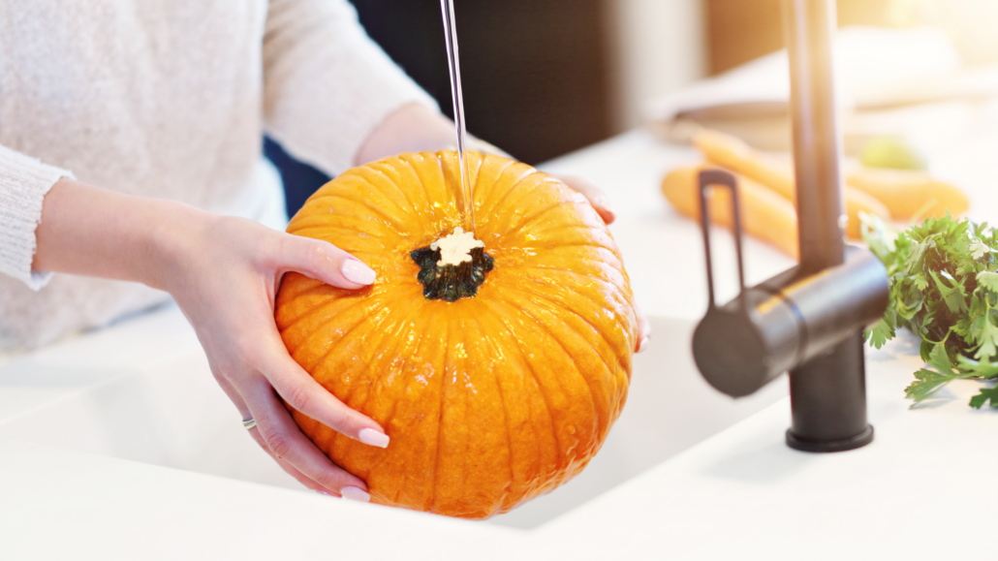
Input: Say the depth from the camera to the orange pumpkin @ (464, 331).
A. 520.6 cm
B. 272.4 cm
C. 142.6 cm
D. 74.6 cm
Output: D.
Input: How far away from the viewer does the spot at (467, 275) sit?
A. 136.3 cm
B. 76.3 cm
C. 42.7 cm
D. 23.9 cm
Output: B.
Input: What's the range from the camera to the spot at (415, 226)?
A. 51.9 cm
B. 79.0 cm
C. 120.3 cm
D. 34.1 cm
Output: B.
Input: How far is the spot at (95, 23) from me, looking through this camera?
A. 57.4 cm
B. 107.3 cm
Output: B.
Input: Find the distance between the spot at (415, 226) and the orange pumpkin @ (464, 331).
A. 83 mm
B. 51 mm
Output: A.
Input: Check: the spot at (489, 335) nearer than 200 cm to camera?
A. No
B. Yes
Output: B.
